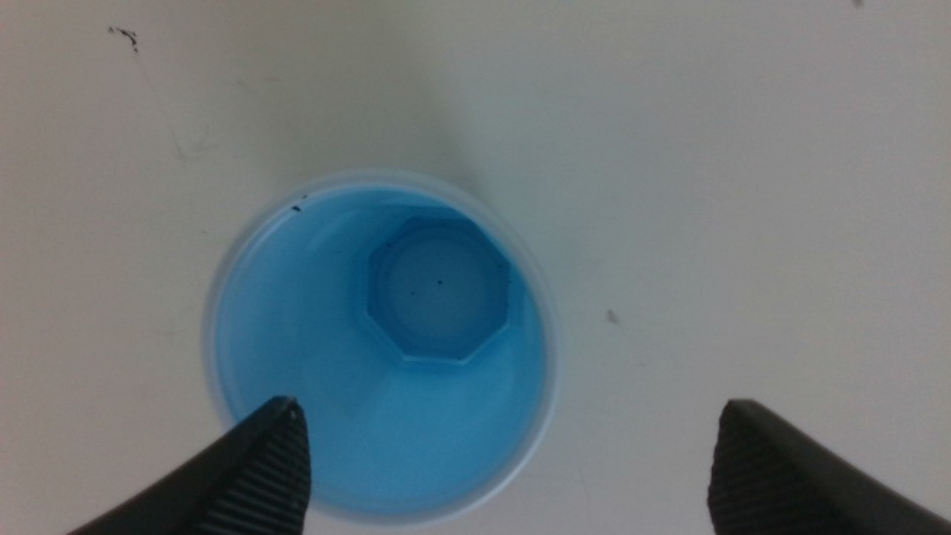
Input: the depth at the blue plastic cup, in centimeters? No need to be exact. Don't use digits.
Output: twenty-one centimetres
